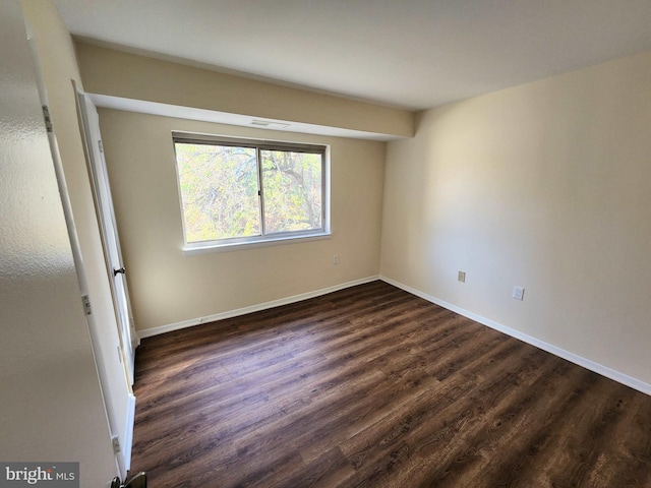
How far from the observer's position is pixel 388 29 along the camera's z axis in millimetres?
1547

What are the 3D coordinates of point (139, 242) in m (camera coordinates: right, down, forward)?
(-1.68, -0.01, 2.42)

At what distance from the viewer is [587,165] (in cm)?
205

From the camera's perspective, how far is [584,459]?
4.77 ft

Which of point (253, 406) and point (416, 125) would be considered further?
point (416, 125)

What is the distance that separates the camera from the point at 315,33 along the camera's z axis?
1.58 m

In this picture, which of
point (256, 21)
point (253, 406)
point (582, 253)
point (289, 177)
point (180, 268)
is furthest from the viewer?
point (289, 177)

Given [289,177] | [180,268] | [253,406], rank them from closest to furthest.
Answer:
[253,406]
[180,268]
[289,177]

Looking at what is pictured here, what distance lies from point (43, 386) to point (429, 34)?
2162 mm

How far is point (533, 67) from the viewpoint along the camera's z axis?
6.57 feet

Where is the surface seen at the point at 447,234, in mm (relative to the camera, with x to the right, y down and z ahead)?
(1419, -113, 3133)

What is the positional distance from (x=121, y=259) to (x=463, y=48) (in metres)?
2.98

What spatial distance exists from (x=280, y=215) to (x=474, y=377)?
2488 mm

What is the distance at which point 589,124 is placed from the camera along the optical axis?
201 centimetres

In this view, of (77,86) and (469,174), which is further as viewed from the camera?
(469,174)

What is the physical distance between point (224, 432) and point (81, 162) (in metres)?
1.73

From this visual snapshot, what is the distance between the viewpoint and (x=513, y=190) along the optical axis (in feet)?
8.21

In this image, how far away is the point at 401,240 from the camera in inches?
148

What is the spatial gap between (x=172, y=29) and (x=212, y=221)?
1.64 m

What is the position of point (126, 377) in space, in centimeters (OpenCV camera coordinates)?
(-132, 89, 178)

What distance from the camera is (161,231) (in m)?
2.50

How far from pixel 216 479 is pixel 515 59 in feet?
10.4

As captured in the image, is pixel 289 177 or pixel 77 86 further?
pixel 289 177
